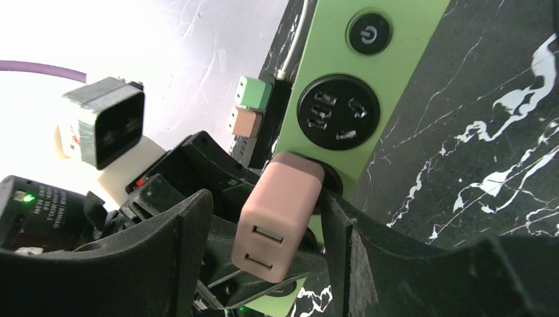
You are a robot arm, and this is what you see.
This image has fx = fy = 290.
Horizontal move in the image needed to bring the power button to the plug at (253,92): left.
toward the plug, the camera-relative depth direction for the power button: farther
